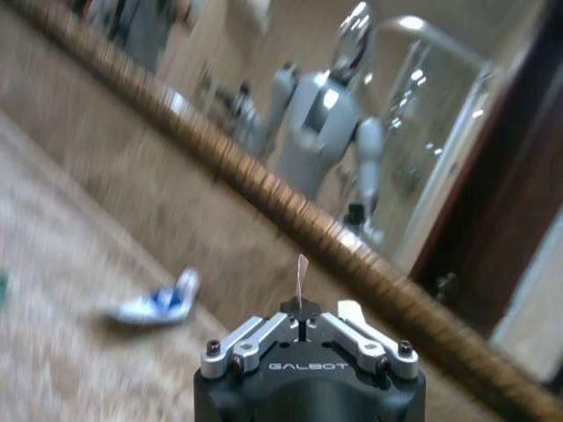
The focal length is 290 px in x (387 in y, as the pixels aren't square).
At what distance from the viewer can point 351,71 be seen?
3.725 feet

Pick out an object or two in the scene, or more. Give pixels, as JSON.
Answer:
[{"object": "thin white packet", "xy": [301, 274]}]

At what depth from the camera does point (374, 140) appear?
1136 mm
